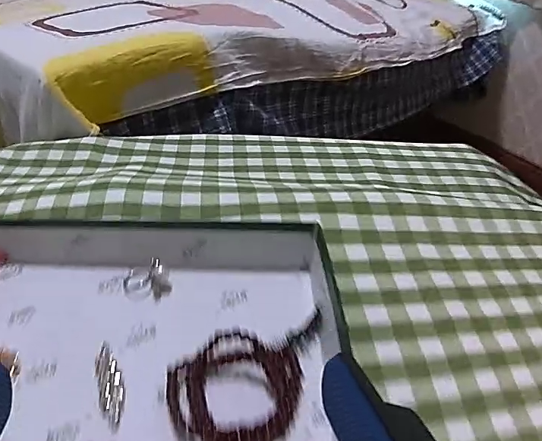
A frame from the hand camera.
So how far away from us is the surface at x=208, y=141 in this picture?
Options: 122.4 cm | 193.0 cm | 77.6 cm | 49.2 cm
49.2 cm
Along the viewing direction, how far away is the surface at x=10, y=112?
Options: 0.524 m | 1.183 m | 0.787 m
0.524 m
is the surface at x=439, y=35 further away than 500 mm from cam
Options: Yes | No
Yes
